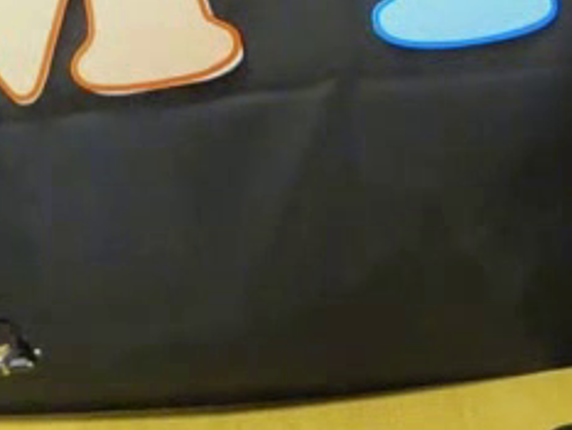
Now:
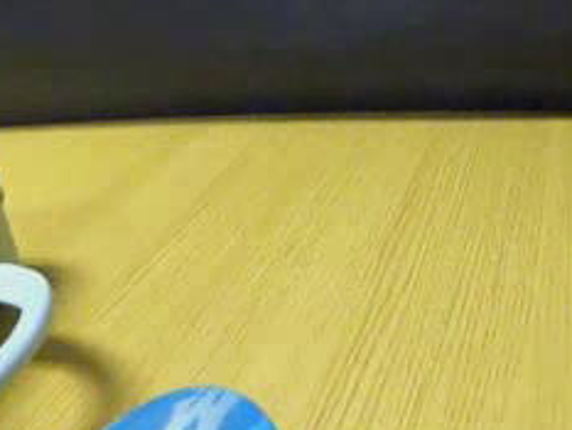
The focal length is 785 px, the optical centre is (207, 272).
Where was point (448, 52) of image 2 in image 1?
[220, 361]
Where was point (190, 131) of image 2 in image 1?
[19, 428]
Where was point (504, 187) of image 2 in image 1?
out of view
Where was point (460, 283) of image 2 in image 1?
out of view
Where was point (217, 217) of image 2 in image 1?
out of view
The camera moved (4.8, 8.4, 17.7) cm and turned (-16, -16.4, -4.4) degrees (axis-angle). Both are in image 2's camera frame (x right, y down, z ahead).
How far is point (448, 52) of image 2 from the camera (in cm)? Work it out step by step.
Same point in image 1: (220, 361)
Lens distortion: too large to triangulate
Estimated depth ≈ 54.8 cm
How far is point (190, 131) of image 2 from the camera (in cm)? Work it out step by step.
Same point in image 1: (19, 428)
Lens distortion: too large to triangulate
Estimated depth ≈ 65.3 cm
